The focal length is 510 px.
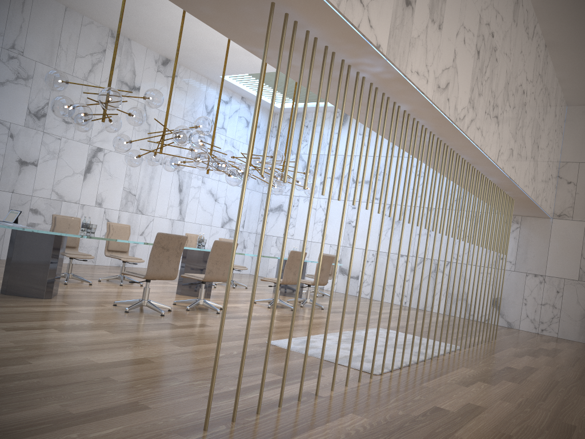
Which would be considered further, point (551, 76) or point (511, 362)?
point (551, 76)

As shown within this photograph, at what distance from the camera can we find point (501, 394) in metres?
4.74

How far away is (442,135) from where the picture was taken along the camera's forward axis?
18.0ft

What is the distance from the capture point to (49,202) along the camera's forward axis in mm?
9976

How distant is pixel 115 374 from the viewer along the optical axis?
3569 millimetres

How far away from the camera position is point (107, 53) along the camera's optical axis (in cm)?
1070

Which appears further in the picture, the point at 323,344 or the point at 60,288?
the point at 60,288

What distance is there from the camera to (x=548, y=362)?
715cm

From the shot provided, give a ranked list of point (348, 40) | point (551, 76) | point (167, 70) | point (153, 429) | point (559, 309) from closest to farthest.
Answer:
1. point (153, 429)
2. point (348, 40)
3. point (551, 76)
4. point (559, 309)
5. point (167, 70)

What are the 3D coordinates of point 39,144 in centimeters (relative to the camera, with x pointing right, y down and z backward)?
(-484, -144, -970)

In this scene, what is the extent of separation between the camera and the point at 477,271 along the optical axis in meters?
11.7

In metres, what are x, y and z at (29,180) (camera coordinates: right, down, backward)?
(-4.99, -0.73, -9.61)

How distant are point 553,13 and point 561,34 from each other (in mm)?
707

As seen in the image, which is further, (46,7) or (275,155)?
(46,7)

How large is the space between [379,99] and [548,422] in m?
3.02

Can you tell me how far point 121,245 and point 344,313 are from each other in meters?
5.90

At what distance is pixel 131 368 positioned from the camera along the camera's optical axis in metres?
3.76

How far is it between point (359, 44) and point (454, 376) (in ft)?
11.5

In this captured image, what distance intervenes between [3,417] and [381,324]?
6.63 meters

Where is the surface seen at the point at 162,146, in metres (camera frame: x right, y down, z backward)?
(-1.97, -1.11, -7.69)

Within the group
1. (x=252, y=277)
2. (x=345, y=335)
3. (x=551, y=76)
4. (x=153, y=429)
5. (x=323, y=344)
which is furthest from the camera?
(x=252, y=277)

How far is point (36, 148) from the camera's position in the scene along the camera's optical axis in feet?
31.7

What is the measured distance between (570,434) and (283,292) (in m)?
7.15
